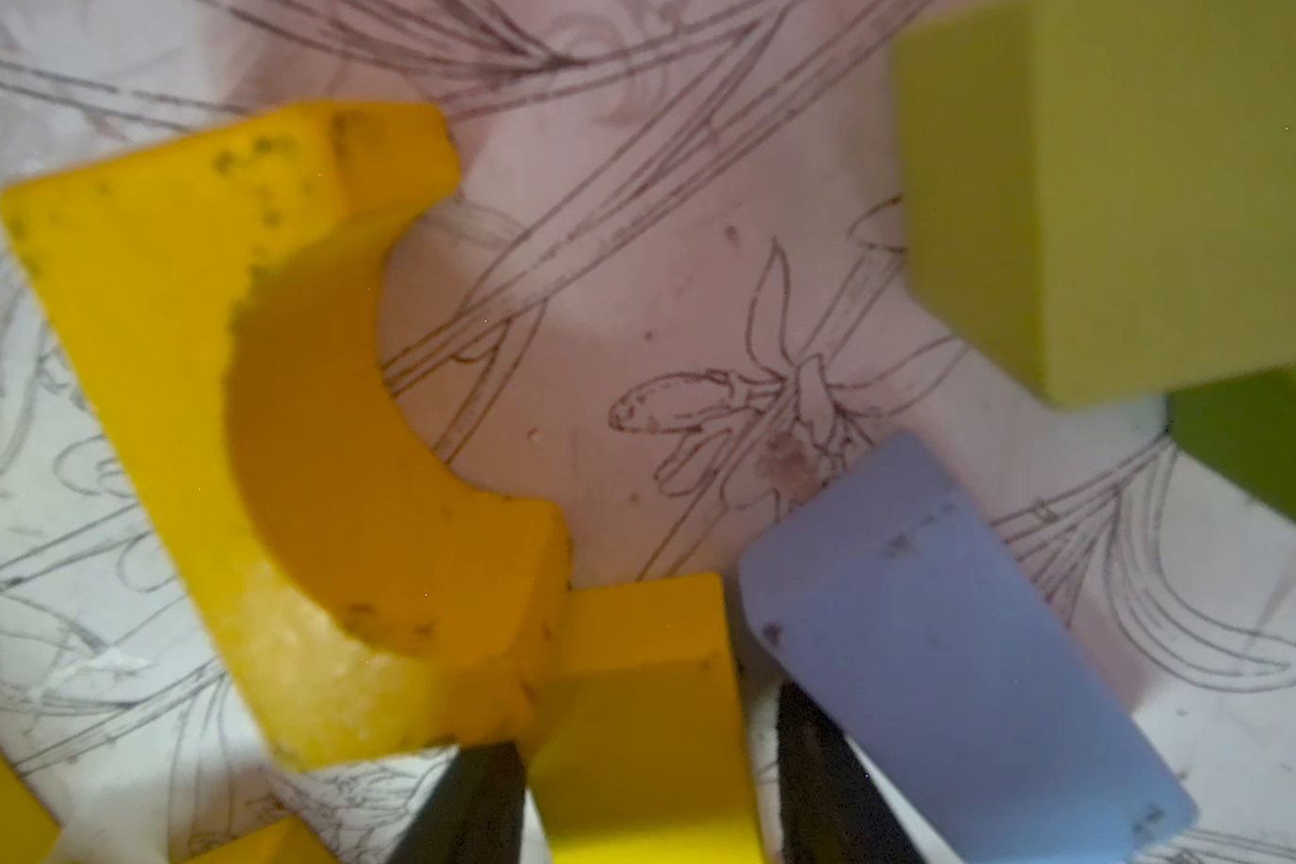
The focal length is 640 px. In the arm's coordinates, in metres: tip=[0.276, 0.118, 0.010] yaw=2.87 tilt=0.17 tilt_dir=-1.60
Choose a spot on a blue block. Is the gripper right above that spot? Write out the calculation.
Blue block: pixel (957, 669)
Where the gripper would land: (654, 726)
Offset right in the image ≈ 0.037 m
Offset up in the image ≈ 0.021 m
Image right, in the arm's axes = (cos(yaw), sin(yaw)) = (cos(2.87), sin(2.87)) = (-0.963, 0.268)
Image up, in the arm's axes = (-sin(yaw), cos(yaw)) = (-0.268, -0.963)
Move = offset right · image right + offset up · image up = 0.037 · (-0.963, 0.268) + 0.021 · (-0.268, -0.963) = (-0.041, -0.010) m
Target = tip + move = (0.276, 0.118) + (-0.041, -0.010) = (0.235, 0.108) m
Length of the move = √((-0.041)² + (-0.010)²) = 0.042 m
Lined up (within 0.02 m)? 0.042 ≥ 0.02, so no
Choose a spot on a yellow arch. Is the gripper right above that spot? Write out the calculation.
Yellow arch: pixel (309, 435)
Where the gripper would land: (654, 726)
Offset right in the image ≈ -0.036 m
Offset up in the image ≈ 0.049 m
Image right, in the arm's axes = (cos(yaw), sin(yaw)) = (cos(2.87), sin(2.87)) = (-0.963, 0.268)
Image up, in the arm's axes = (-sin(yaw), cos(yaw)) = (-0.268, -0.963)
Move = offset right · image right + offset up · image up = -0.036 · (-0.963, 0.268) + 0.049 · (-0.268, -0.963) = (0.022, -0.057) m
Target = tip + move = (0.276, 0.118) + (0.022, -0.057) = (0.298, 0.061) m
Length of the move = √(0.022² + (-0.057)²) = 0.061 m
Lined up (within 0.02 m)? 0.061 ≥ 0.02, so no
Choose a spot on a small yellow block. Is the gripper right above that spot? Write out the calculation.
Small yellow block: pixel (644, 652)
Where the gripper would land: (654, 726)
Offset right in the image ≈ -0.002 m
Offset up in the image ≈ 0.018 m
Image right, in the arm's axes = (cos(yaw), sin(yaw)) = (cos(2.87), sin(2.87)) = (-0.963, 0.268)
Image up, in the arm's axes = (-sin(yaw), cos(yaw)) = (-0.268, -0.963)
Move = offset right · image right + offset up · image up = -0.002 · (-0.963, 0.268) + 0.018 · (-0.268, -0.963) = (-0.003, -0.018) m
Target = tip + move = (0.276, 0.118) + (-0.003, -0.018) = (0.273, 0.100) m
Length of the move = √((-0.003)² + (-0.018)²) = 0.018 m
Lined up (within 0.02 m)? 0.018 < 0.02, so yes
